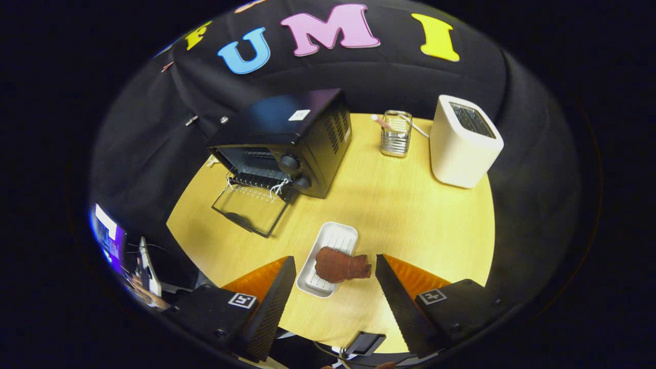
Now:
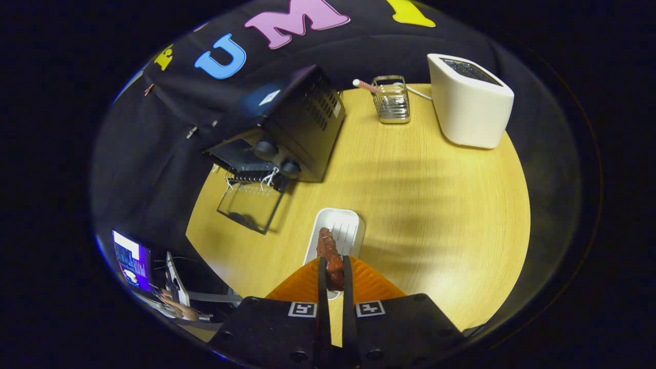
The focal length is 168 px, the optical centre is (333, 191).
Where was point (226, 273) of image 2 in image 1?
[212, 270]
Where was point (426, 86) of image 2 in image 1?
[427, 122]
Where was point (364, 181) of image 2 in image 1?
[361, 202]
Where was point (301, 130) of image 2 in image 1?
[320, 152]
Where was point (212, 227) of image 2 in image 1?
[199, 221]
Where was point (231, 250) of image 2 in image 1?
[221, 248]
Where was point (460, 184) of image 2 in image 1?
[439, 214]
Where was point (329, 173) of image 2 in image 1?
[331, 192]
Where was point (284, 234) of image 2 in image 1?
[283, 240]
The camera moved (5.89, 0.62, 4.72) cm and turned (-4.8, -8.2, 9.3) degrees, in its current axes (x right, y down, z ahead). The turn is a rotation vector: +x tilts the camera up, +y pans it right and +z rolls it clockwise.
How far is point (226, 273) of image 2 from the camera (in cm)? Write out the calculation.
Match in image 1: (212, 270)
Lens distortion: too large to triangulate
Estimated depth ≈ 37.0 cm
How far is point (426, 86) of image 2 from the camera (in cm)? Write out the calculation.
Match in image 1: (427, 122)
Lens distortion: too large to triangulate
Estimated depth ≈ 36.8 cm
